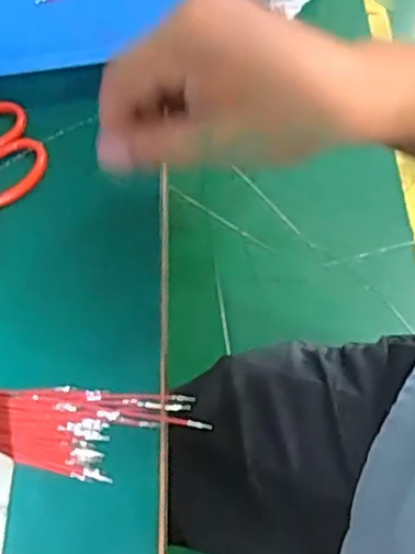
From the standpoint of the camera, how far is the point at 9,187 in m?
0.43

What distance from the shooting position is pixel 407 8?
156.1cm

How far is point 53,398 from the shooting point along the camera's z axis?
36.4cm

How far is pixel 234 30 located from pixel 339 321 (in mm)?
904

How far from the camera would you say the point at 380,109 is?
301mm

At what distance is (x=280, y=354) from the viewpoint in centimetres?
60.0

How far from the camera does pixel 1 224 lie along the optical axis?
42.5 cm

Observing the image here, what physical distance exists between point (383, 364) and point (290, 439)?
0.292 ft

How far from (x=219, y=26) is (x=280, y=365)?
36.0 centimetres

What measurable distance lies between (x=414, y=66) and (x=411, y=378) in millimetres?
254

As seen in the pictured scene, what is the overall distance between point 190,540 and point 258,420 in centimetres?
12.7

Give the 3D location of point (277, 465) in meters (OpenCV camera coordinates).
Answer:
(0.052, 0.138, 0.530)

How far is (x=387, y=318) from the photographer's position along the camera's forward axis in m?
1.14

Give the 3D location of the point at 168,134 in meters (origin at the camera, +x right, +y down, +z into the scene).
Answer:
(-0.017, -0.063, 0.302)

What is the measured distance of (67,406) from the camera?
14.29 inches

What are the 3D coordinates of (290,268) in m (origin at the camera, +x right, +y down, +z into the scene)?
(0.139, -0.016, 1.171)

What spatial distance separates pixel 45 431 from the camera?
358mm
